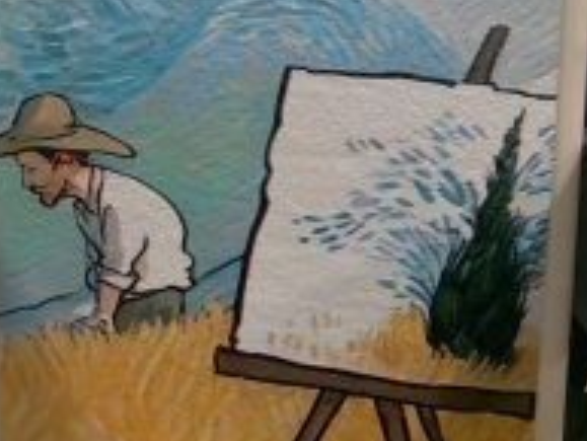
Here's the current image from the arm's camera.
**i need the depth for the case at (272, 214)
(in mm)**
79 millimeters

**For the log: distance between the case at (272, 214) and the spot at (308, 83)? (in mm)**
16 millimeters

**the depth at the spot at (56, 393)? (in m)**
0.080 meters

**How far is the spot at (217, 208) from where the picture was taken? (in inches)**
3.1 inches

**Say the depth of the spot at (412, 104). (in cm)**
7.9 centimeters

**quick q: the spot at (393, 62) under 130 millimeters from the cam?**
Yes

